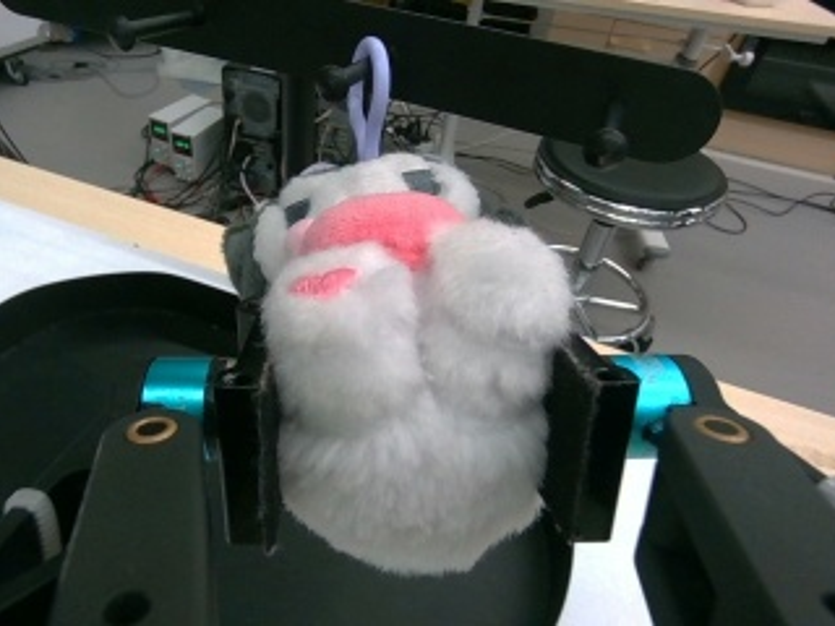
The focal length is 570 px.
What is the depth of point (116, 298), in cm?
32.1
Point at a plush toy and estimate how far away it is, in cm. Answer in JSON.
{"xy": [418, 298], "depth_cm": 8.6}
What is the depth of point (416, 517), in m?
0.081
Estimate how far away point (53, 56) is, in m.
2.374
